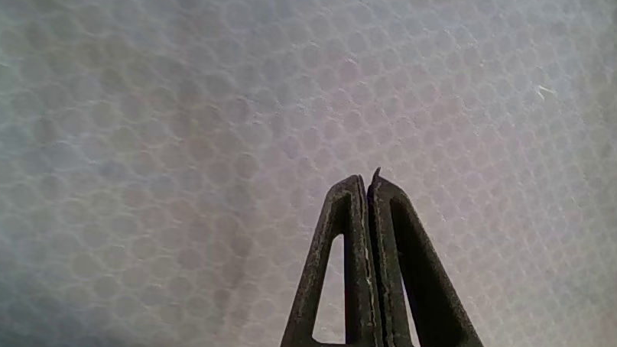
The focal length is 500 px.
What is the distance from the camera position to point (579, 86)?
0.197 m

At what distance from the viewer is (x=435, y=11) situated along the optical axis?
6.59 inches

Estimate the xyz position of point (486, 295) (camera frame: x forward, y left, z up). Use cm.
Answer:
(19.7, -7.3, -5.0)

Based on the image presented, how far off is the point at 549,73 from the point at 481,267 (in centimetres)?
7.9

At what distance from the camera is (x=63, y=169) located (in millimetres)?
134

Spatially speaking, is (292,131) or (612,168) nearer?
(292,131)

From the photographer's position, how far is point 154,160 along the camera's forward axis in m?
0.139

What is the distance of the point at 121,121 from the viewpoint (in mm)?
136

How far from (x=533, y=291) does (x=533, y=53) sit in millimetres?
99

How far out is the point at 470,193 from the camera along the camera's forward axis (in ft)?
0.612

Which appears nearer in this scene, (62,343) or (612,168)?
(62,343)

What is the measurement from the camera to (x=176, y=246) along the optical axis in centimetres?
14.3

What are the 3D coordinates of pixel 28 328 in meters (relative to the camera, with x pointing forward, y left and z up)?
(0.134, 0.076, -0.042)

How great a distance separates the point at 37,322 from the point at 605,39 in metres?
0.220

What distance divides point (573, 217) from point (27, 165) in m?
0.205

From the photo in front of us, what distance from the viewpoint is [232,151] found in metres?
0.146

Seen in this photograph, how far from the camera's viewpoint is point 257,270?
151 millimetres

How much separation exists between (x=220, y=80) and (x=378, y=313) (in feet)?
0.285

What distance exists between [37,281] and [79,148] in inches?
1.48

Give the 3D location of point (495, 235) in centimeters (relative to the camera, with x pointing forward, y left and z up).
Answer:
(19.5, -7.5, -2.5)

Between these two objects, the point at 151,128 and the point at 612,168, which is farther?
the point at 612,168
